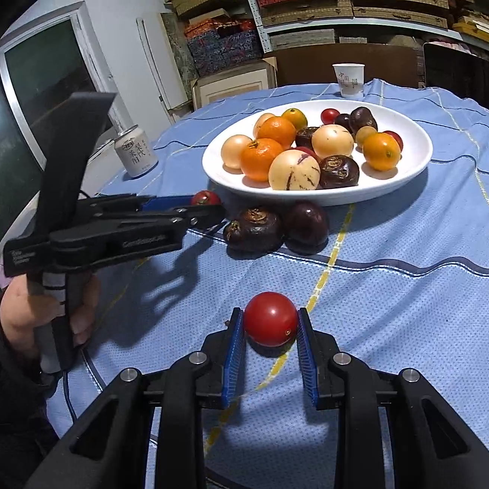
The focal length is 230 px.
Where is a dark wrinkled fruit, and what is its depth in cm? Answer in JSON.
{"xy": [255, 231], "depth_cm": 16.4}
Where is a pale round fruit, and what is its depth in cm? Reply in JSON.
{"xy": [293, 170], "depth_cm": 15.9}
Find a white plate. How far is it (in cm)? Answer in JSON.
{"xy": [374, 184], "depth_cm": 14.3}
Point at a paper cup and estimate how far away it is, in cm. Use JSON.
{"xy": [349, 73], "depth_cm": 36.4}
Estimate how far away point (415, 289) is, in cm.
12.4
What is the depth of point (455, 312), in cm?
10.6
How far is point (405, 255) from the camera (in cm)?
14.0
